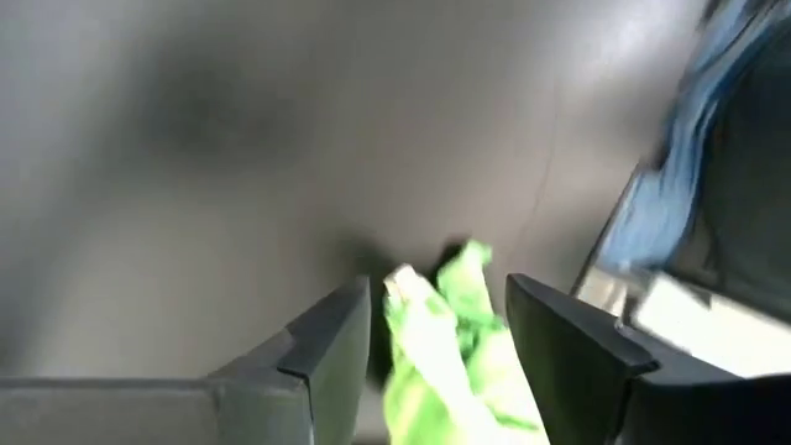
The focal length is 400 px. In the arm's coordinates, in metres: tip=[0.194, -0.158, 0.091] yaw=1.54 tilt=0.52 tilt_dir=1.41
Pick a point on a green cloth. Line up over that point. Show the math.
Green cloth: pixel (460, 401)
Spot straight below the gripper: (321, 198)
Gap right in the image ≈ 0.025 m
Gap up in the image ≈ -0.067 m
Image right, in the arm's axes = (cos(yaw), sin(yaw)) = (cos(1.54), sin(1.54)) = (0.031, 1.000)
Image up, in the arm's axes = (-sin(yaw), cos(yaw)) = (-1.000, 0.031)
Move = gap right × image right + gap up × image up = 0.025 × (0.031, 1.000) + (-0.067) × (-1.000, 0.031) = (0.068, 0.023) m
Goal = tip + move = (0.194, -0.158) + (0.068, 0.023) = (0.262, -0.135) m
Length of the move = √(0.068² + 0.023²) = 0.072 m
Lined up before the move (within 0.02 m)? 0.072 ≥ 0.02, so no
